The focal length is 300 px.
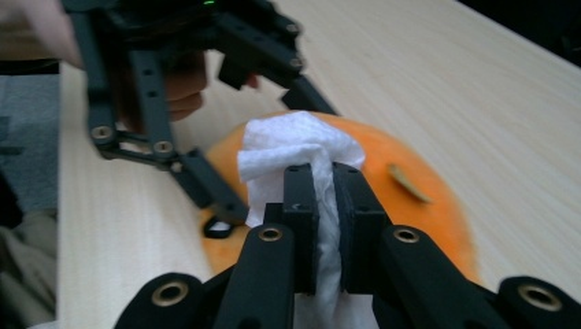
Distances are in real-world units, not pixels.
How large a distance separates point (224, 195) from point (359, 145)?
5.7cm

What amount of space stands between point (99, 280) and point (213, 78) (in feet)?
0.728

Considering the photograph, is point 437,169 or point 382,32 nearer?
point 437,169

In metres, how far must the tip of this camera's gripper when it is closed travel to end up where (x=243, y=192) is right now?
0.027

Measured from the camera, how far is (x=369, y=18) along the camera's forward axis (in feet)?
1.471

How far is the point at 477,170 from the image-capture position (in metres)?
0.263

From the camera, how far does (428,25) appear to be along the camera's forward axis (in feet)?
1.467

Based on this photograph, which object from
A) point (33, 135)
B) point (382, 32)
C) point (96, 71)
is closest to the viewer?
point (96, 71)

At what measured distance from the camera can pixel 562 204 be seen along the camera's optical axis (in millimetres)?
245

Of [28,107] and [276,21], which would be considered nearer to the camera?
[276,21]

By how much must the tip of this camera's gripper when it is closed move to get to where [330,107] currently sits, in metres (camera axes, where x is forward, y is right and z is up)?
(0.047, 0.013, 0.037)

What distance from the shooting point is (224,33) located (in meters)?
0.148

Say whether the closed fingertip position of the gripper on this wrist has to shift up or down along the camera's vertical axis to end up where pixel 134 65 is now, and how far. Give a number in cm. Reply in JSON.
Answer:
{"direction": "up", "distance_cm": 4.9}

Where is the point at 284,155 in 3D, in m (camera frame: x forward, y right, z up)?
(0.100, -0.002, 0.003)

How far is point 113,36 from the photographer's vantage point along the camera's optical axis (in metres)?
0.132

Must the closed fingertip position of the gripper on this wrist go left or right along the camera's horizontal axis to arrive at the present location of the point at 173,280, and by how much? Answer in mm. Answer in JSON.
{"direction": "left", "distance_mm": 32}

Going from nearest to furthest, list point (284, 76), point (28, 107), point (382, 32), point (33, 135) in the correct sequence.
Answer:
point (284, 76) → point (382, 32) → point (33, 135) → point (28, 107)

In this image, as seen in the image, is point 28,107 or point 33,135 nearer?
point 33,135

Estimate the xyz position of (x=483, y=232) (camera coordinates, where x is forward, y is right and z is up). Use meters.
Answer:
(0.224, 0.146, -0.051)

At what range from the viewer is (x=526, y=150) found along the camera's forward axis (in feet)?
0.932

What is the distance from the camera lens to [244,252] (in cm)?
6.2

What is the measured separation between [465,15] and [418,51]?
0.551ft

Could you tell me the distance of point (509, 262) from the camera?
0.209 meters

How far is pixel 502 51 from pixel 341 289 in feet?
1.549

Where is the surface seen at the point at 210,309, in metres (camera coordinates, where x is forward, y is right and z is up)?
(0.060, -0.016, -0.029)

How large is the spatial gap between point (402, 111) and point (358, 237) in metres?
0.267

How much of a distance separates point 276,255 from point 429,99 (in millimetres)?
321
